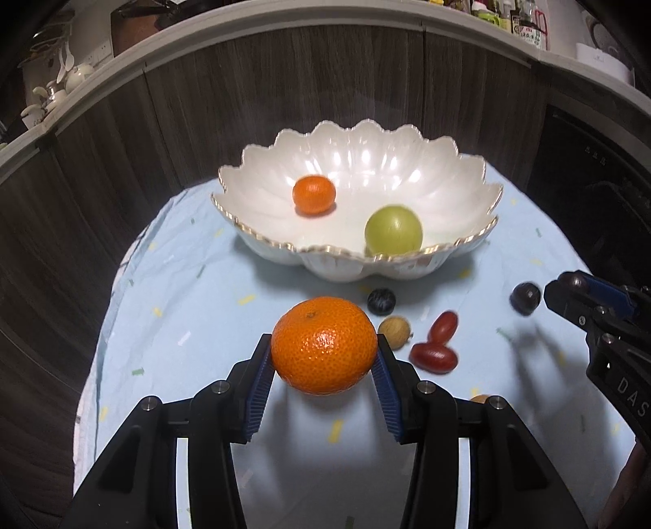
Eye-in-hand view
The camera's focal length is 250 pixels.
(1) First claim: the green fruit at x=394, y=230 is closer to the camera than the big orange at x=324, y=344. Second claim: the big orange at x=324, y=344 is closer to the camera than the green fruit at x=394, y=230. Which should be accepted, the second claim or the first claim?
Solution: the second claim
(2) Using screen coordinates where y increases downward, is the dy needed to move a cursor from the small mandarin at x=313, y=193 to the yellowish fruit at x=396, y=329 positive or negative?
Solution: positive
